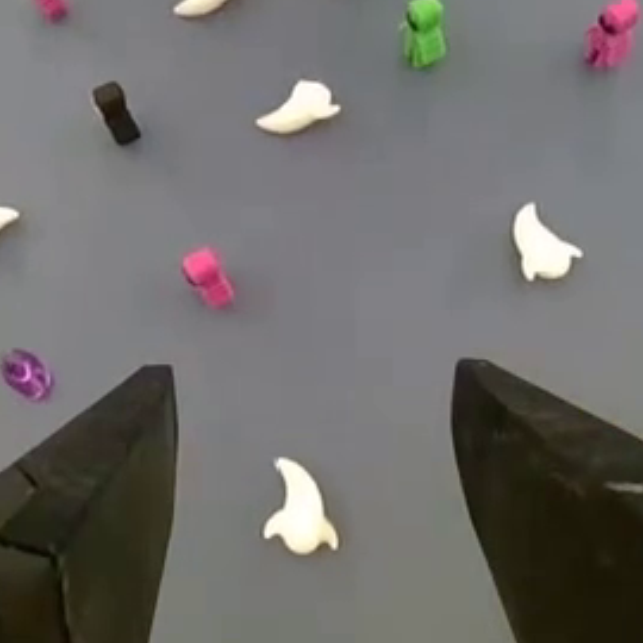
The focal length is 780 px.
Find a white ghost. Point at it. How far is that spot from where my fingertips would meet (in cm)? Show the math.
Where the fingertips would meet: pixel (312, 412), depth ≈ 10.9 cm
White ghost: pixel (301, 508), depth ≈ 26.5 cm
Ahead = object depth − fingertip depth = 26.5 − 10.9 = 15.6 cm
Right of the fingertips ≈ 1.2 cm
Down from the fingertips ≈ 5.9 cm
Total distance = √(ahead² + right² + down²) = √(15.6² + 1.2² + 5.9²) = 16.7 cm
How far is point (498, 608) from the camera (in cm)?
25.5
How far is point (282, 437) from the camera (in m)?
0.282
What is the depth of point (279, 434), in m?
0.283
